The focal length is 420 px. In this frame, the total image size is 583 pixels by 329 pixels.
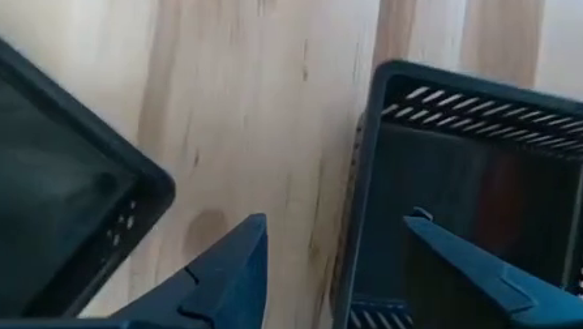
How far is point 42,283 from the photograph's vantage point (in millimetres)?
167

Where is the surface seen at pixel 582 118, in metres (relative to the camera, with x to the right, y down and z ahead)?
(0.107, -0.017, 0.153)

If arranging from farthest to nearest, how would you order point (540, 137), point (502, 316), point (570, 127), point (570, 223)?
1. point (570, 223)
2. point (540, 137)
3. point (570, 127)
4. point (502, 316)

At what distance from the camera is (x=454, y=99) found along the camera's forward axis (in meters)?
0.153

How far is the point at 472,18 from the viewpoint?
7.82 inches

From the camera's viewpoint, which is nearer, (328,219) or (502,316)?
(502,316)

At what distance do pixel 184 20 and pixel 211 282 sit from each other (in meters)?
0.136

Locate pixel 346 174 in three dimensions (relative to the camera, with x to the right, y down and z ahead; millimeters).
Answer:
(25, 4, 190)

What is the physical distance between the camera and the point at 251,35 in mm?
180

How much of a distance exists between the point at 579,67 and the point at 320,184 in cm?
14.8

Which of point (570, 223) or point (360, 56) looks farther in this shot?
point (570, 223)

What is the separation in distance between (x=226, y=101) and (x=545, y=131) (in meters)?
0.135

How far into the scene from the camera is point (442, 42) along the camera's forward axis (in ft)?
0.644

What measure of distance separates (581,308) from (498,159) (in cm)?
15.7

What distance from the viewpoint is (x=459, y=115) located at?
0.171m

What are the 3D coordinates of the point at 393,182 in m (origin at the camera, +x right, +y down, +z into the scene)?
(0.047, 0.008, 0.194)

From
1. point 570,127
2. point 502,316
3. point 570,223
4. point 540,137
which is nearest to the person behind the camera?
point 502,316

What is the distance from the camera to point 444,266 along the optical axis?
0.079 meters

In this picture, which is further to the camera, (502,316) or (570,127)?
(570,127)

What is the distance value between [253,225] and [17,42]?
0.134 meters

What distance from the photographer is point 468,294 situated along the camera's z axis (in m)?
0.071

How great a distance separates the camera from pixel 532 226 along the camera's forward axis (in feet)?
0.685

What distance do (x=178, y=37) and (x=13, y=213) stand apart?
95 mm
